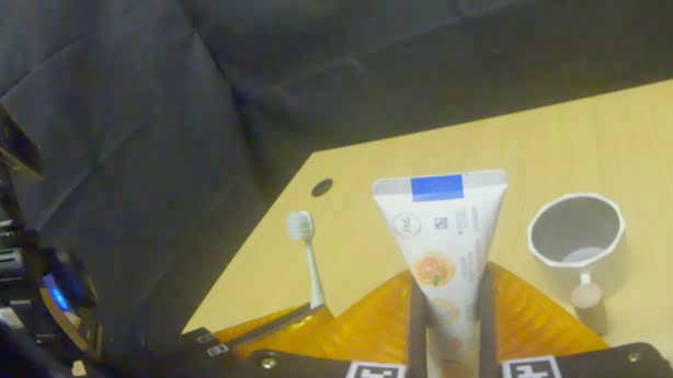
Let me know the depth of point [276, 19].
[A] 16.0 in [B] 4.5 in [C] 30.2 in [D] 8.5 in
C
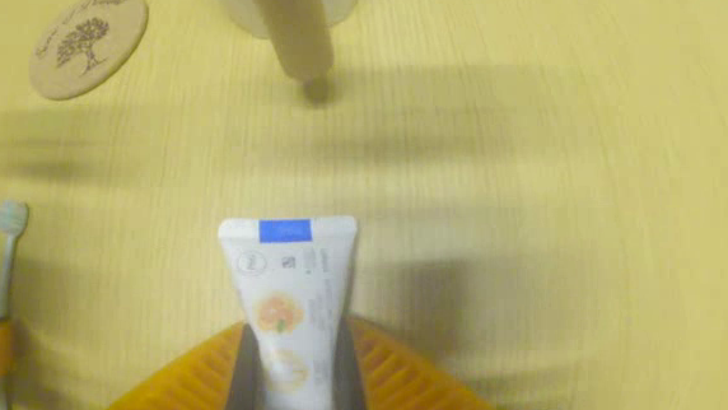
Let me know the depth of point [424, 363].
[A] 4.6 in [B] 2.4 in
A
